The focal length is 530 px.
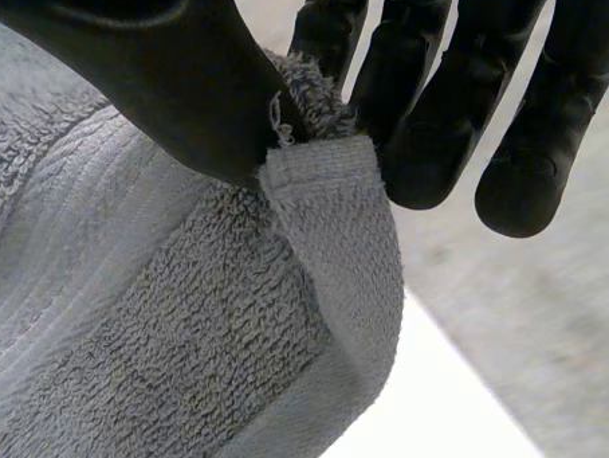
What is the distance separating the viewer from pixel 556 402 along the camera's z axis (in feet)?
2.104

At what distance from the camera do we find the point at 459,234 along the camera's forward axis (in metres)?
0.696

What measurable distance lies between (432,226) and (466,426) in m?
0.263

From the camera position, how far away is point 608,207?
57.7 cm

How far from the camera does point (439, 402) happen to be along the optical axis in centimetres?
61.4

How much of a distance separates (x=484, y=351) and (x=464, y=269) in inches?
4.49

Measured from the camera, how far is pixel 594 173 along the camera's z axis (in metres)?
0.582

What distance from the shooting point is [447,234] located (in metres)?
0.706

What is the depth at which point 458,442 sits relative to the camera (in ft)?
1.910

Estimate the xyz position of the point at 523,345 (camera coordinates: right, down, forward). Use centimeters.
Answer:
(28.3, 15.1, 65.9)

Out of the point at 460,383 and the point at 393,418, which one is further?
the point at 460,383

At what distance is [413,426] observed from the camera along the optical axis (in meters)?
0.558

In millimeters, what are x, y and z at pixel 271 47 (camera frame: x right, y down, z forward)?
(-51, -290, 857)

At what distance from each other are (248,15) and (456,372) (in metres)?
0.644

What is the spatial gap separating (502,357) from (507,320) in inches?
2.10

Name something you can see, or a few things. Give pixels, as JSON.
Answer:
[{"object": "towel", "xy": [124, 352]}]
